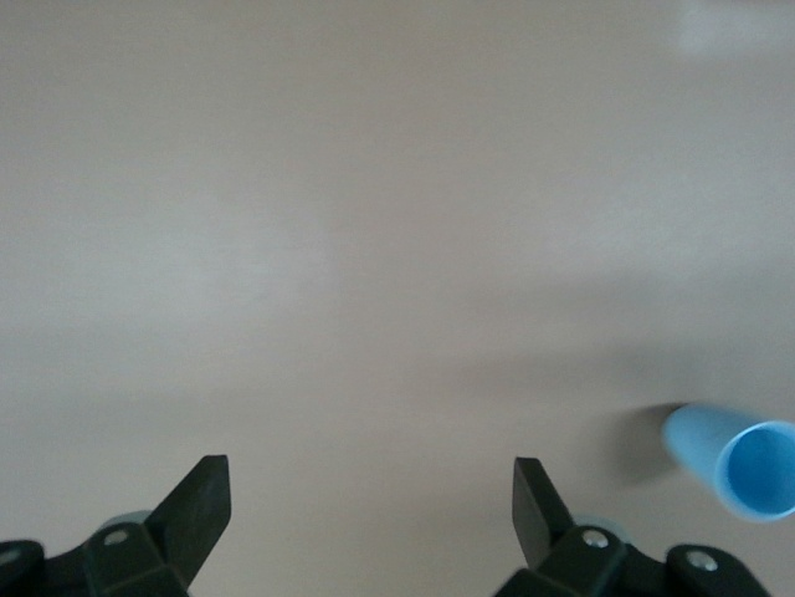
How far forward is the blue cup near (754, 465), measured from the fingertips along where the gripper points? 260 mm from the fingertips.
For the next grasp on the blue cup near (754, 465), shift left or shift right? I'd say right.
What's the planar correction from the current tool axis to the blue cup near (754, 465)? Shift 330 mm to the right and 107 mm down.
